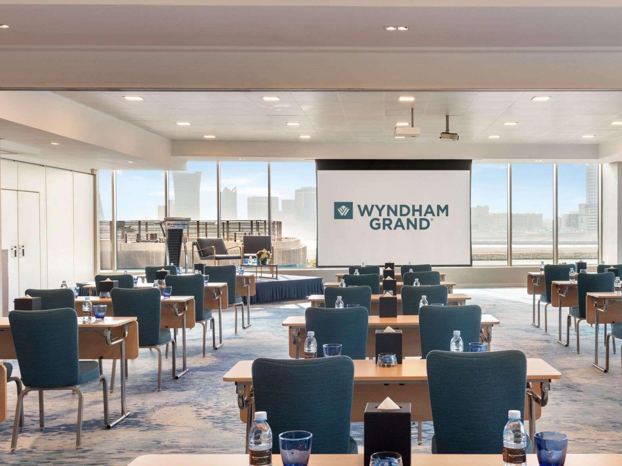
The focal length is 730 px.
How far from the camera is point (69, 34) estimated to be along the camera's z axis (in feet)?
18.9

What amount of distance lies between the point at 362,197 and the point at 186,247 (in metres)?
4.41

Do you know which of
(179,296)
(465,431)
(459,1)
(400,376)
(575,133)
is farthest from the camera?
(575,133)

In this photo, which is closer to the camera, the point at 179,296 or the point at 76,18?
the point at 76,18

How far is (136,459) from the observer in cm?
248

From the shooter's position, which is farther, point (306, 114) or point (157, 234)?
point (157, 234)

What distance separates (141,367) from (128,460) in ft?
11.1

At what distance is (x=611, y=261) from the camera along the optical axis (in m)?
14.9

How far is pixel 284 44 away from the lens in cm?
594

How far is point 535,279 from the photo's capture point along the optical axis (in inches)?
411

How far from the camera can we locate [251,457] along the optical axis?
2375 mm

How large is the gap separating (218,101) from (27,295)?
3713 millimetres

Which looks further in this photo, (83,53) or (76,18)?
(83,53)

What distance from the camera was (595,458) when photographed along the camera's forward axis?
2.39 m

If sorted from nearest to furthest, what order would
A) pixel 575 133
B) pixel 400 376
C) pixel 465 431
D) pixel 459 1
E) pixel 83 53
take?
pixel 465 431 → pixel 400 376 → pixel 459 1 → pixel 83 53 → pixel 575 133

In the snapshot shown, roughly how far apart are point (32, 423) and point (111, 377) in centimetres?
171

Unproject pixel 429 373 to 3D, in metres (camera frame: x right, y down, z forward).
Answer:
(0.53, 0.63, 3.22)

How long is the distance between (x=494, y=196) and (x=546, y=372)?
45.8 ft

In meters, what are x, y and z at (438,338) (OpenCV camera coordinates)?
(0.89, 0.73, 4.97)

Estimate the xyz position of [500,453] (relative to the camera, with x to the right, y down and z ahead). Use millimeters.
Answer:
(769, 896, 2884)

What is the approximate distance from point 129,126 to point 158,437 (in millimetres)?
8125

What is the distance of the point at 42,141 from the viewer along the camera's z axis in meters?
10.7

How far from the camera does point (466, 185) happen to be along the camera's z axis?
14634 mm
